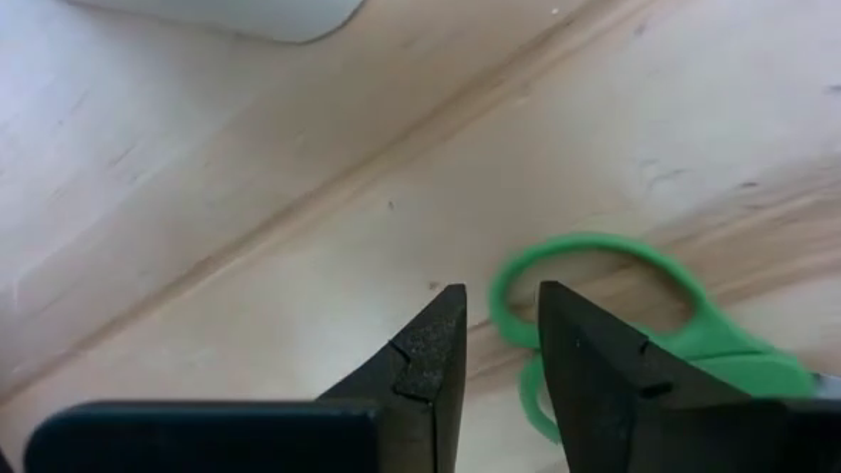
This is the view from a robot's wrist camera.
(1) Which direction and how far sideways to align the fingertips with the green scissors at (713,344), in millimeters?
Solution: 51 right
